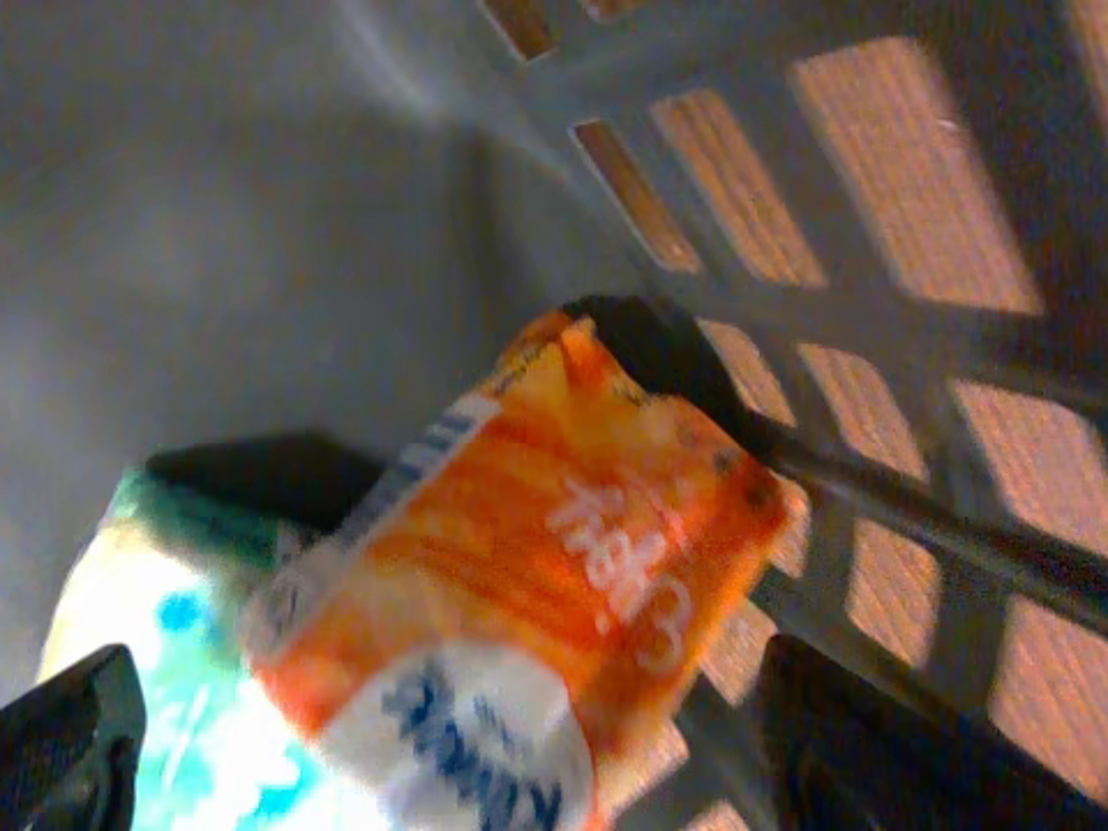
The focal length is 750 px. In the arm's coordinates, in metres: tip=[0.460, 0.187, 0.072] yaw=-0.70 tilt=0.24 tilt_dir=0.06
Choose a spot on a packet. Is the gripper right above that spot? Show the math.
Packet: pixel (183, 552)
Spot straight below the gripper: (403, 511)
Error right in the picture ≈ -0.040 m
Error up in the picture ≈ -0.001 m
Picture right, in the arm's axes = (cos(yaw), sin(yaw)) = (cos(-0.70), sin(-0.70)) = (0.765, -0.644)
Picture up, in the arm's axes = (-sin(yaw), cos(yaw)) = (0.644, 0.765)
Move = error right × picture right + error up × picture up = -0.040 × (0.765, -0.644) + (-0.001) × (0.644, 0.765) = (-0.031, 0.025) m
Goal = tip + move = (0.460, 0.187) + (-0.031, 0.025) = (0.429, 0.212) m
Length of the move = √((-0.031)² + 0.025²) = 0.040 m
Lined up (within 0.02 m)? 0.040 ≥ 0.02, so no
